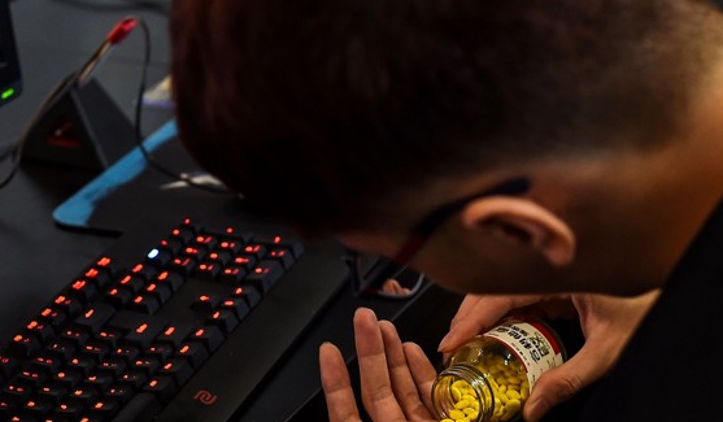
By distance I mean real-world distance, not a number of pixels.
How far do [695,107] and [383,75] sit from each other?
0.57 feet

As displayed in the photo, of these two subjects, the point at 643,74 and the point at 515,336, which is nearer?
the point at 643,74

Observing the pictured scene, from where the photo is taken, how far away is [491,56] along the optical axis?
0.63 metres

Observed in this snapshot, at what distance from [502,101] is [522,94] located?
1 cm

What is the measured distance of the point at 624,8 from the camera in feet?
2.22

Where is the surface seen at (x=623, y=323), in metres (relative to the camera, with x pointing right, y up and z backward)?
(0.19, -0.08, -1.01)

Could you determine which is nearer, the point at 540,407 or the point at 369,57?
the point at 369,57

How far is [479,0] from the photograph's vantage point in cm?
63

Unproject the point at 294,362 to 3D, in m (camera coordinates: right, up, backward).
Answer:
(-0.05, -0.11, -0.99)

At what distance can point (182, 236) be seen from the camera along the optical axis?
1090mm

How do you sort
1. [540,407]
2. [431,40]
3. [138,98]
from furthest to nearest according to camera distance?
[138,98] → [540,407] → [431,40]

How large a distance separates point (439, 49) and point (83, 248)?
0.62m

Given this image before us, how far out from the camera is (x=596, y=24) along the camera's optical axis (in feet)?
2.17

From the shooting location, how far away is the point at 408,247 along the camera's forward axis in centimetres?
74

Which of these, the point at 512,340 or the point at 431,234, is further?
the point at 512,340

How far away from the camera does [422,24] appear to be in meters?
0.62

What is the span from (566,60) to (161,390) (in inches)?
16.0

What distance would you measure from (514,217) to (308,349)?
35 centimetres

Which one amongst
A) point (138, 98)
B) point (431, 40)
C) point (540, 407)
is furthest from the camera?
point (138, 98)

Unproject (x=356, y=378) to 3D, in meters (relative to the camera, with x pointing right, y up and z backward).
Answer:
(0.00, -0.12, -0.99)

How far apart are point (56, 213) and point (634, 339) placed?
2.21 ft

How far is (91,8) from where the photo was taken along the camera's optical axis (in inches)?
64.1

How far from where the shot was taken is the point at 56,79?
146cm
